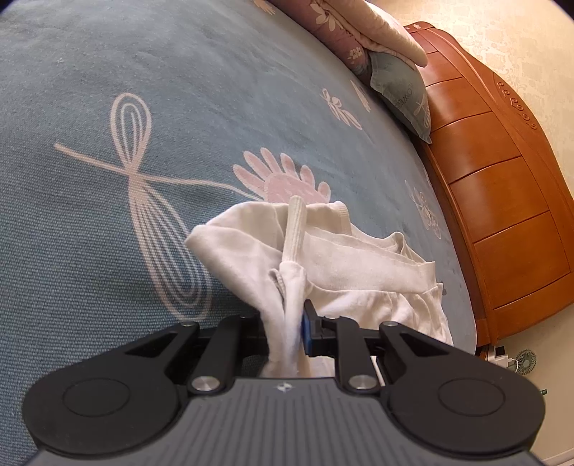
> Depth estimate for the spot at pixel (278, 312), please.
0.116 m, roughly.
> How much distance separates the camera from the spot at pixel (188, 199)?
0.140 m, roughly.
> The spot at pixel (338, 302) and the spot at pixel (290, 354): which one is nearer to the camera?
The spot at pixel (290, 354) is closer.
> Need depth of the spot at pixel (404, 70) from the camera.
The camera is 0.753 m from the spot at pixel (404, 70).
> Now find how far the spot at pixel (404, 70) is from the spot at pixel (478, 168).
About 0.485 m, straight-line.
> Distance from camera: which is greater, the spot at pixel (103, 199) or the spot at pixel (478, 168)?
The spot at pixel (478, 168) is farther.
> So how far is the spot at pixel (103, 199) from the spot at pixel (278, 312)?
roughly 0.096 m
